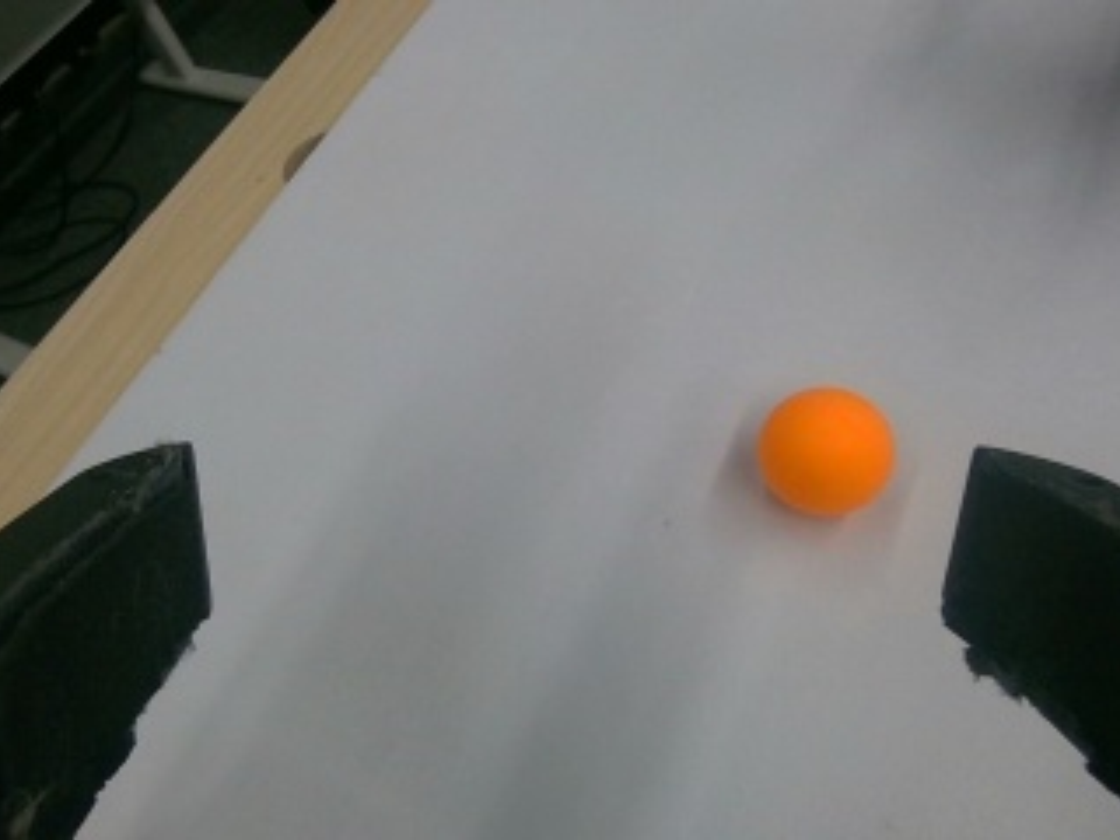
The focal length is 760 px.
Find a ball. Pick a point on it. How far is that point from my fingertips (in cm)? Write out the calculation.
Where the fingertips would meet: pixel (572, 470), depth ≈ 11.4 cm
Ball: pixel (827, 453), depth ≈ 22.5 cm
Ahead = object depth − fingertip depth = 22.5 − 11.4 = 11.1 cm
Right of the fingertips ≈ 8.5 cm
Down from the fingertips ≈ 0.2 cm
Total distance = √(ahead² + right² + down²) = √(11.1² + 8.5² + 0.2²) = 14.0 cm
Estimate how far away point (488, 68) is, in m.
0.410
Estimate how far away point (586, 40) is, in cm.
40.6
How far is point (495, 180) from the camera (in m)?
0.366
